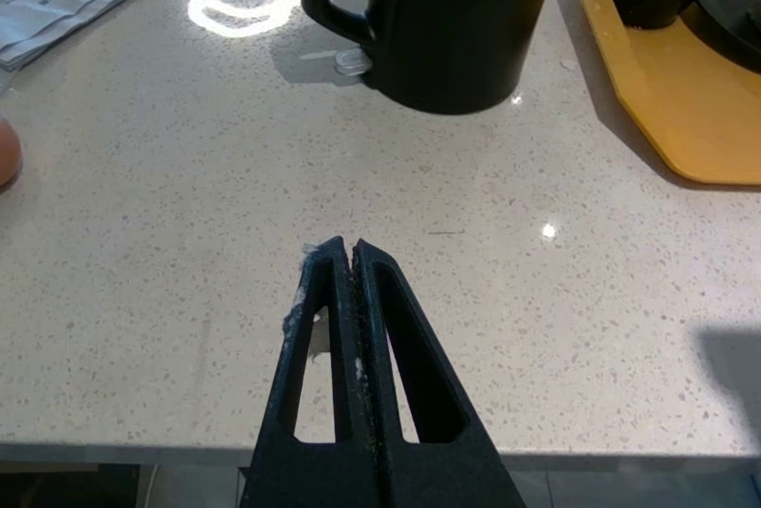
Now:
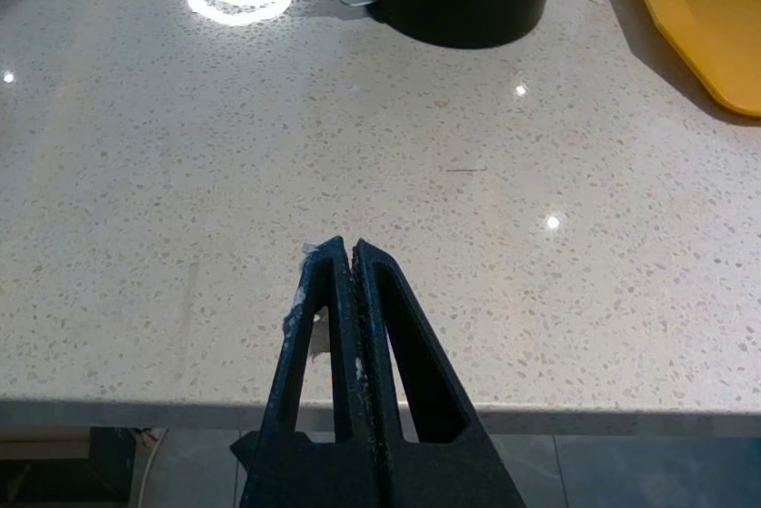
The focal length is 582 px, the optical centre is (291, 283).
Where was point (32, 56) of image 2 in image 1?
[58, 122]
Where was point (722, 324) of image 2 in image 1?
[664, 376]
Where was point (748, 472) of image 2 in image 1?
[728, 482]
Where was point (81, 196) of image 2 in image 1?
[106, 257]
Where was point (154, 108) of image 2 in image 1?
[168, 174]
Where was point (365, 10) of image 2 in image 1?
[357, 78]
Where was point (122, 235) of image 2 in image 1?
[143, 294]
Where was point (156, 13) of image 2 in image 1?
[169, 79]
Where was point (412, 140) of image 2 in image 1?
[398, 204]
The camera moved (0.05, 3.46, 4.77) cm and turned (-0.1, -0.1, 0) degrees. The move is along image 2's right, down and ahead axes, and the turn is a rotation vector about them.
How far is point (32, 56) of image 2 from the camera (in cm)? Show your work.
In image 1: (58, 122)
Lens distortion: small
Without the rotation = (58, 122) rotated by (0.1, 0.1, 0) degrees = (59, 121)
Shift in y = 121 - 56 = 65 px
Pixels from centre = 121 - 283 = -162 px
Depth = (focal length × move down - pixels from centre × move ahead) / shift = (582 × 3.46 - (-162) × 4.77) / 65 = (2013.72 - (-772.74)) / 65 = 2786.46 / 65 = 42.9 cm
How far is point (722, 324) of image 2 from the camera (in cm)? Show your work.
In image 1: (664, 376)
Lens distortion: small
Without the rotation = (664, 376) rotated by (0.1, 0.1, 0) degrees = (665, 375)
Shift in x = 665 - 722 = -57 px
Pixels from centre = 665 - 291 = 374 px
Depth = (focal length × move right - pixels from centre × move ahead) / shift = (582 × 0.05 - 374 × 4.77) / (-57) = (29.1 - 1783.98) / (-57) = -1754.88 / (-57) = 30.8 cm
